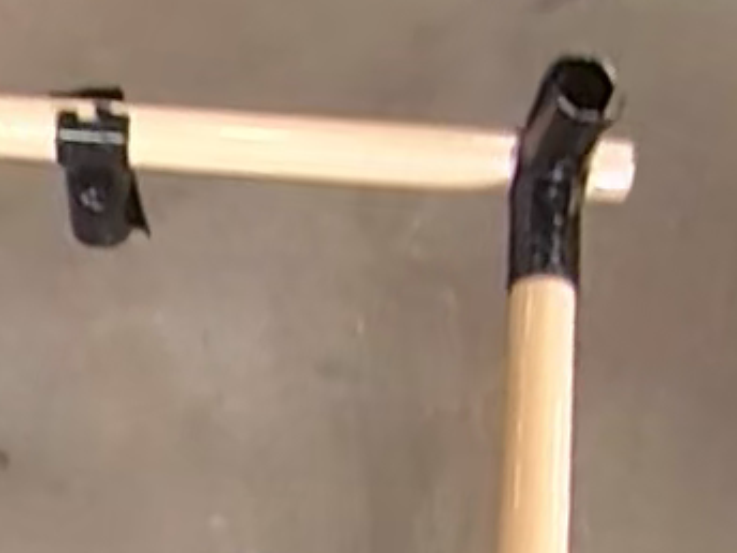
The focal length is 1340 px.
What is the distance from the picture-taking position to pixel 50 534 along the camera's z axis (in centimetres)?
63.9

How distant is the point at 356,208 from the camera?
2.422ft

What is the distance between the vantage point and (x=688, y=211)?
75.6 cm

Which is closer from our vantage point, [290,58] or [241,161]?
[241,161]

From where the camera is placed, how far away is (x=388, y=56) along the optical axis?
2.638 ft

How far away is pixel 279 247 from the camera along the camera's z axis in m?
0.726

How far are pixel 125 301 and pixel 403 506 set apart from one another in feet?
0.600

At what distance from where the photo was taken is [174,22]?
2.623 feet

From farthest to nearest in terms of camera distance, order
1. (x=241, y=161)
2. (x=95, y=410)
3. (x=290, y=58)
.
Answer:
(x=290, y=58) → (x=95, y=410) → (x=241, y=161)

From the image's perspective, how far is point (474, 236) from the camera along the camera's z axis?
0.730m

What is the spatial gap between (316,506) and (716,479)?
20.4cm

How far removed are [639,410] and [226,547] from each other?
0.225m

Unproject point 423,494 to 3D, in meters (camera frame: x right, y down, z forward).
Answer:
(0.027, 0.108, 0.662)

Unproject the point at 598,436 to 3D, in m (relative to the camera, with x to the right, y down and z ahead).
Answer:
(0.117, 0.081, 0.684)

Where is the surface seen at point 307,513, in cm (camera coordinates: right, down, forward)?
(-3.0, 11.7, 65.7)

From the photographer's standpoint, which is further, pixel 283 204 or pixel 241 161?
pixel 283 204

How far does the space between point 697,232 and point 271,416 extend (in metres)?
0.259

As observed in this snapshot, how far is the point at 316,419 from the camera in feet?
2.234

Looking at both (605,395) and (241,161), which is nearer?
(241,161)

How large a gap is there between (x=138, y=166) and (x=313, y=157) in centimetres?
8.0

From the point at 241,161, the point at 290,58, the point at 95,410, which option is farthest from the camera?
the point at 290,58

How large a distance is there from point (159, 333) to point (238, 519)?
110mm

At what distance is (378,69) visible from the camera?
31.61 inches
